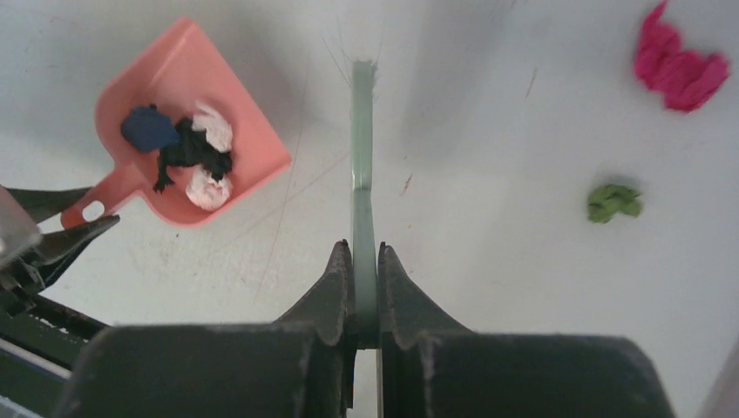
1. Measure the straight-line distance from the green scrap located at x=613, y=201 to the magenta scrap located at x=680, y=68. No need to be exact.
12 cm
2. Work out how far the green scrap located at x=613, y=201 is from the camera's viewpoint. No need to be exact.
31 cm
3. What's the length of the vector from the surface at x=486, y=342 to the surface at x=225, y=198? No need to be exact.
33 cm
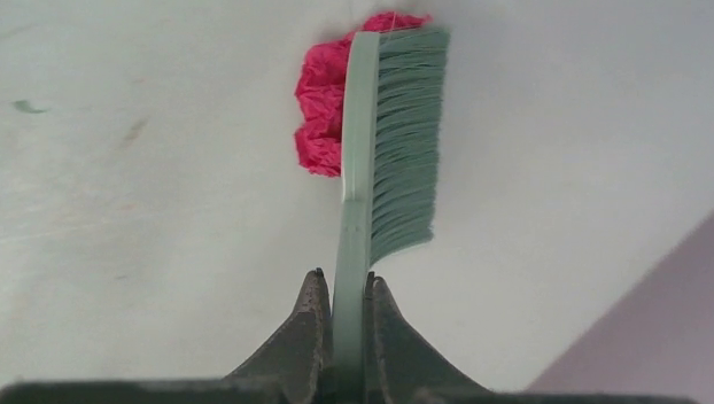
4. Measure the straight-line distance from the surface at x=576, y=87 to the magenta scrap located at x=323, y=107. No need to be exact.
14 cm
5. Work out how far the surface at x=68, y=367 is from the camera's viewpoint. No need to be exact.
29 cm
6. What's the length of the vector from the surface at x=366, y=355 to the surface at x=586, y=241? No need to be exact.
27 cm
